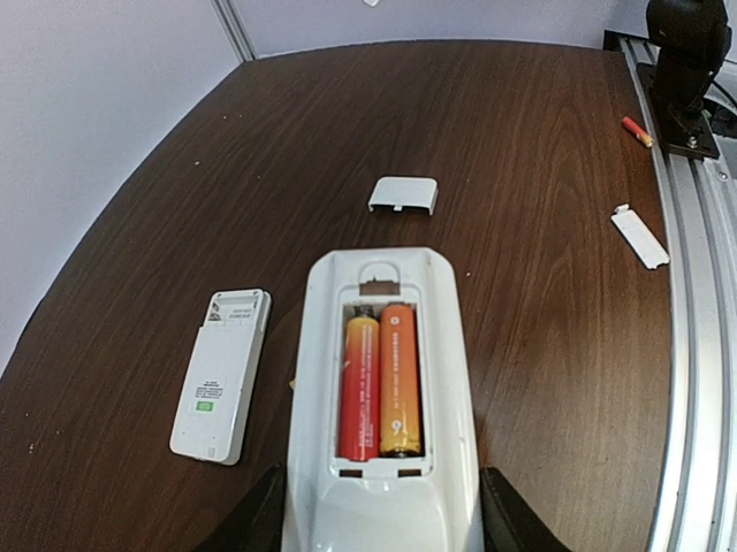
(1) Report the depth value at the surface at (169, 383).
Solution: 28.4 cm
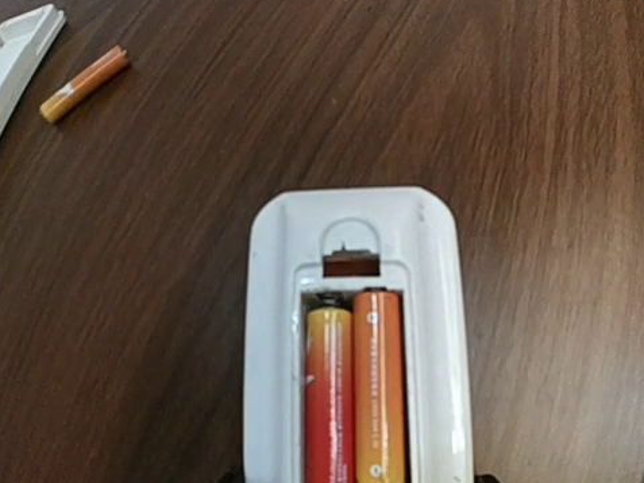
(2) Report the depth value at the surface at (407, 390).
Solution: 8.4 cm
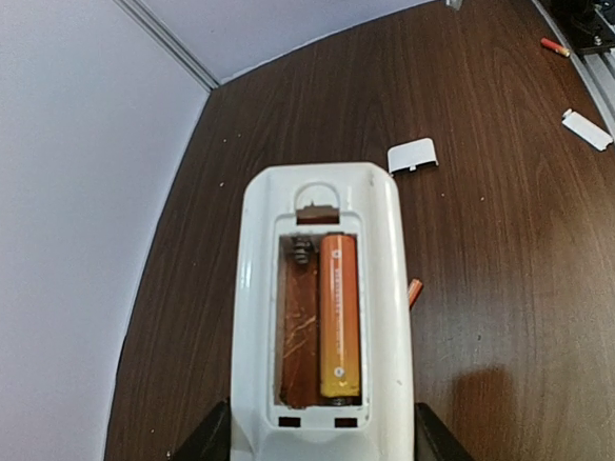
(3) Report the depth value at the surface at (294, 361).
Solution: 8.9 cm
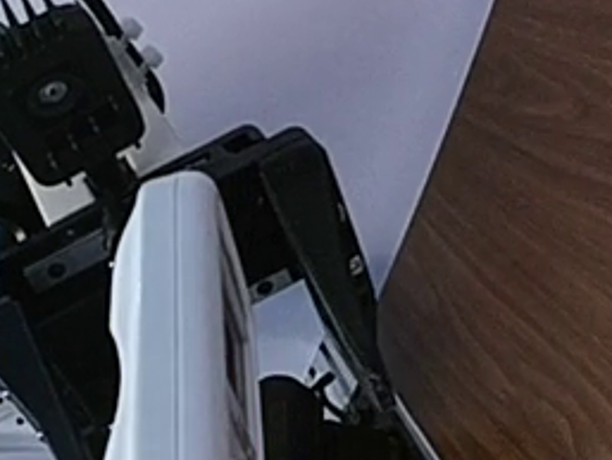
(4) Report the depth value at the surface at (275, 106).
Solution: 72.3 cm
